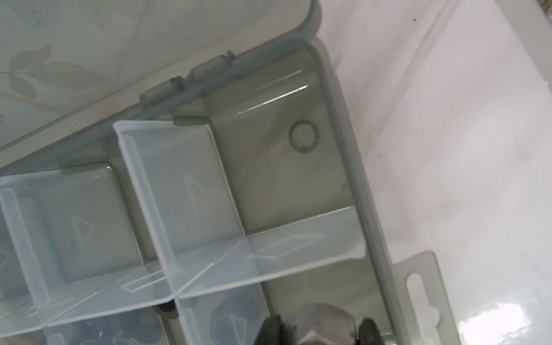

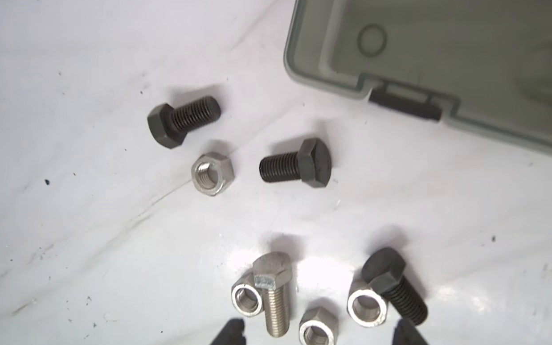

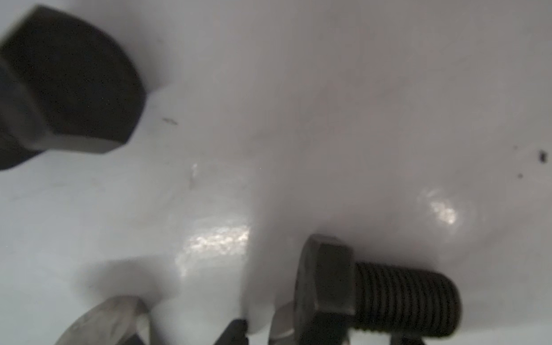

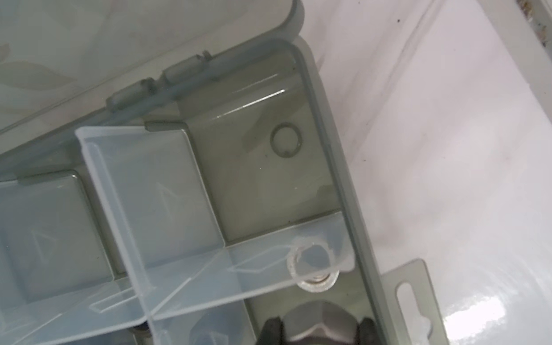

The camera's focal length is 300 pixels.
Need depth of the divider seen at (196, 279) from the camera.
12.7 cm
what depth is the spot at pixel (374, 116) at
13.1 cm
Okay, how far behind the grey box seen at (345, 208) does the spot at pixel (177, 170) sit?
5.3 cm
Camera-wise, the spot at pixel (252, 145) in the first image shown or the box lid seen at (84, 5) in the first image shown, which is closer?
The spot at pixel (252, 145) in the first image shown
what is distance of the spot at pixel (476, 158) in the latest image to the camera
11.9 cm
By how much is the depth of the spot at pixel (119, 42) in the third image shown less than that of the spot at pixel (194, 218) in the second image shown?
15.3 cm
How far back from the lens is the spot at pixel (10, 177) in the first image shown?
15.2 cm
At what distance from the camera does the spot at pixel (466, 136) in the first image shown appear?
12.1 cm
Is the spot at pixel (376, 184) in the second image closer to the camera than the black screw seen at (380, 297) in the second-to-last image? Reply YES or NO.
NO
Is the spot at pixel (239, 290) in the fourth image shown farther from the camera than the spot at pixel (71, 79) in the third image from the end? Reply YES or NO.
NO
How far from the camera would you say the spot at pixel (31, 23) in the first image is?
21.2 cm
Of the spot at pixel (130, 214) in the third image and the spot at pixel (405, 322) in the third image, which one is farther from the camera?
The spot at pixel (130, 214) in the third image
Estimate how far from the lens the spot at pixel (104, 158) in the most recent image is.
11.2 cm
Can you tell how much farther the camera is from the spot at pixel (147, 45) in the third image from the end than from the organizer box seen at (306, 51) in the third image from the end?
7.8 cm
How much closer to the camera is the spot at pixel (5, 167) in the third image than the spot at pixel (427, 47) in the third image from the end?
6.6 cm
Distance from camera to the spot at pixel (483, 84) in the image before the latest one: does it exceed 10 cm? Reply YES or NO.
NO
